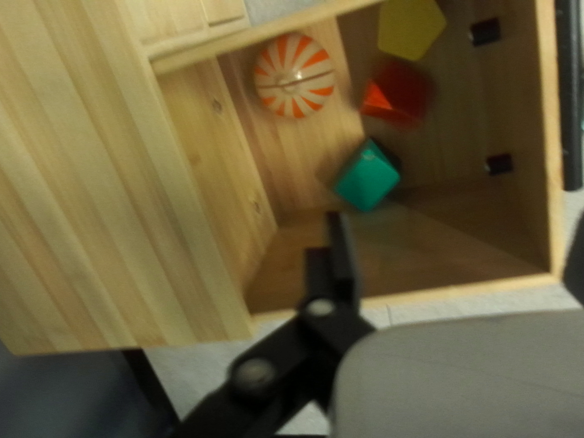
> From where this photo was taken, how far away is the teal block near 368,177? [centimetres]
Around 31.8 cm.
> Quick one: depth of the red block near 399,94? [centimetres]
It's roughly 30.2 cm from the lens.
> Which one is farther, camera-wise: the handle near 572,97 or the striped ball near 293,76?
The striped ball.
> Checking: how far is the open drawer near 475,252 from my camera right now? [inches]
Looks like 9.5 in.
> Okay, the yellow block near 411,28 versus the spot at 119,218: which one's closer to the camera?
That would be the spot at 119,218.
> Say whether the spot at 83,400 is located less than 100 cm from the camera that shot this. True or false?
True.
